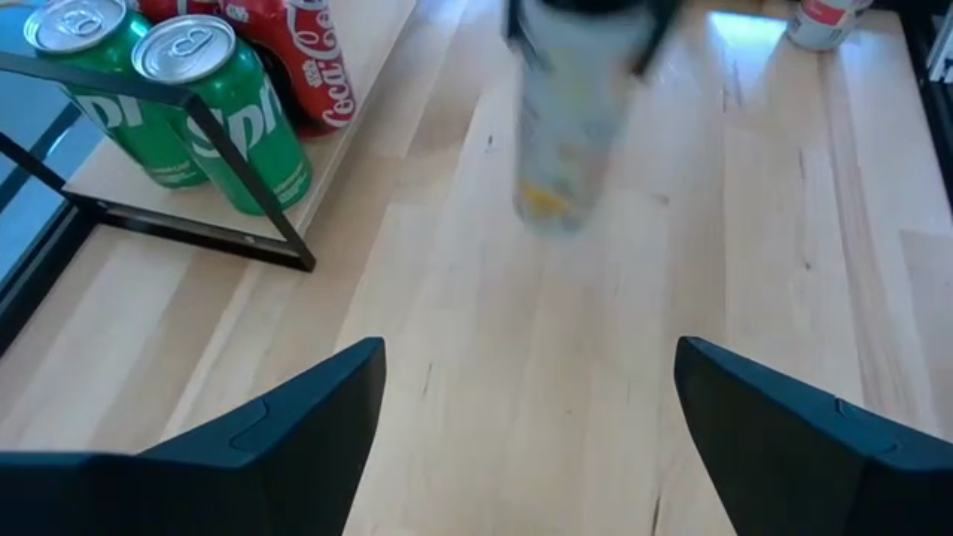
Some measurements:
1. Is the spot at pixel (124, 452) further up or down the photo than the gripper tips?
down
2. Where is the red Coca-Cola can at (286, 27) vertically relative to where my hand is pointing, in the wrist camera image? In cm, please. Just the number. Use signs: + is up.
+9.8
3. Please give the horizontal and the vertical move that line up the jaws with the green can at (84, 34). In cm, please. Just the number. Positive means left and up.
[+23.2, +8.9]
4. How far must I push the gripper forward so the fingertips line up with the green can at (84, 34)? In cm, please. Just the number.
19.8
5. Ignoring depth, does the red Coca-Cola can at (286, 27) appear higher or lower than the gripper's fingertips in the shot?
higher
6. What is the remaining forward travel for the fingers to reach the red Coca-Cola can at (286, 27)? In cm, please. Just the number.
23.5
